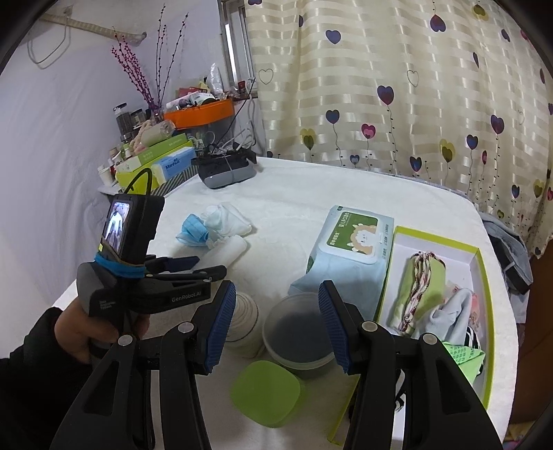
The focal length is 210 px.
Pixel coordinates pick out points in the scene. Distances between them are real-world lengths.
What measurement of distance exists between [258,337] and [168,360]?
0.12m

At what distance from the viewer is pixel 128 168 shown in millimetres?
500

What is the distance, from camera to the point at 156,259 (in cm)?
24.3

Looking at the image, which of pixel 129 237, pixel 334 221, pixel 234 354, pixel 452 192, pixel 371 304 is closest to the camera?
pixel 129 237

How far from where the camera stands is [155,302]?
14.9 cm

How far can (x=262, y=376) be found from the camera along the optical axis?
5.03 inches

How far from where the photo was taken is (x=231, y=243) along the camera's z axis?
0.30 metres

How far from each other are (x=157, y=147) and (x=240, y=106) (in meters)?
0.40

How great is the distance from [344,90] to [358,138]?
0.16 metres

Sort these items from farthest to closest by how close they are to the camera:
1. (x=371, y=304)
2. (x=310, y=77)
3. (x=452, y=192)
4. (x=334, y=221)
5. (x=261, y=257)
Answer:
(x=310, y=77) → (x=452, y=192) → (x=261, y=257) → (x=334, y=221) → (x=371, y=304)

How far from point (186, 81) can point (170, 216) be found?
653 millimetres

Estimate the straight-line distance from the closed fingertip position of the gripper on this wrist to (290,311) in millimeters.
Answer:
54

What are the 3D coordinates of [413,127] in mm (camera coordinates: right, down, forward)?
(397, -299, 461)

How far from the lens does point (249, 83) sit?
727mm

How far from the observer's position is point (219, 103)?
68.9 cm

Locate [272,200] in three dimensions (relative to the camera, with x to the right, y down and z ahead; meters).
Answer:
(-0.004, -0.062, 0.423)

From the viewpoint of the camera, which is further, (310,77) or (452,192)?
(310,77)

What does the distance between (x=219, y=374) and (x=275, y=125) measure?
2.111ft

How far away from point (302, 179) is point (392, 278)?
31.2 centimetres

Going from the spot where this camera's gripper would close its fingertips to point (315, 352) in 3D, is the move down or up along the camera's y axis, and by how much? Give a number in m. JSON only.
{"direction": "down", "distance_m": 0.055}

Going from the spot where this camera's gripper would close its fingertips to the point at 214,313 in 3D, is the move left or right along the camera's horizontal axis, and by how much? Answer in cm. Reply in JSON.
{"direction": "left", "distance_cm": 2.8}

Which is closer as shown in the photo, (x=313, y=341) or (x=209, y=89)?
(x=313, y=341)

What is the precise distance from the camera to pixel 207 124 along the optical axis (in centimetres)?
72.1

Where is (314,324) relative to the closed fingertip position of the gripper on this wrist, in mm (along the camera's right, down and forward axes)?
(31, 39, 32)

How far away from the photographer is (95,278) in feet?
0.42

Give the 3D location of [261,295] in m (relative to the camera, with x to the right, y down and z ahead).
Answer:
(-0.017, 0.078, 0.255)

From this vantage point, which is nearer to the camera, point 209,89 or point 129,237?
point 129,237
